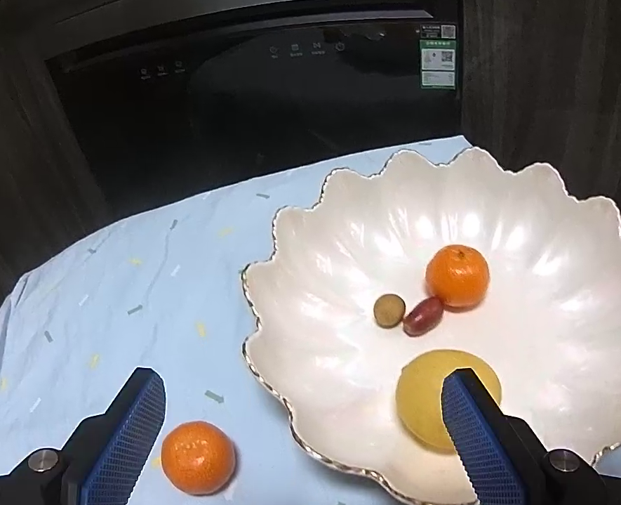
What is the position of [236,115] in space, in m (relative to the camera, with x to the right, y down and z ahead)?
(-0.102, -0.190, 0.571)

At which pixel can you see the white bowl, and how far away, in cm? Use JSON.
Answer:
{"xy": [617, 289], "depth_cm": 25.1}

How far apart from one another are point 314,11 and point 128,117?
320 millimetres

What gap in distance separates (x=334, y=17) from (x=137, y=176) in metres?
0.41

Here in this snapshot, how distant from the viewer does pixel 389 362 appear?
28.1cm

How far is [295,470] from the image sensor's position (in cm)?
24.0

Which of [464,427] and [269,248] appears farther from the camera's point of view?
[269,248]

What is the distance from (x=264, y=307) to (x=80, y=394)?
0.557 feet

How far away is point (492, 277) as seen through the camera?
0.32m

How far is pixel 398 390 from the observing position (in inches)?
8.76

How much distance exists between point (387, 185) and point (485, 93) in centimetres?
25.7

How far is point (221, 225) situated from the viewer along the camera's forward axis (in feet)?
1.38

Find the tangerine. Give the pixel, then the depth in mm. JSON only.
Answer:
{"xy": [197, 458], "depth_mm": 220}

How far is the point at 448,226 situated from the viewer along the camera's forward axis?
352 mm

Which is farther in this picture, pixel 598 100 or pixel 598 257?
pixel 598 100

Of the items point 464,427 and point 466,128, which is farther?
point 466,128

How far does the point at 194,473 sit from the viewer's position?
0.711 feet

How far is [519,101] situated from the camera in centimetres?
48.9

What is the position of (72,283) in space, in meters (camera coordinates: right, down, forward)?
(-0.238, 0.030, 0.385)
